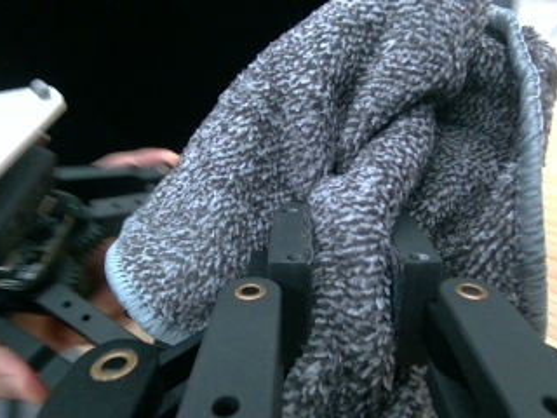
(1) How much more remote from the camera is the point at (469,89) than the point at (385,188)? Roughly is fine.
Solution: 2 cm
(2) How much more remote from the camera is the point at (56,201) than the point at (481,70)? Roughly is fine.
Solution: 7 cm
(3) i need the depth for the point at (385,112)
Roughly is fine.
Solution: 10 cm
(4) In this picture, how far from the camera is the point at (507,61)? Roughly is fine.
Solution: 10 cm
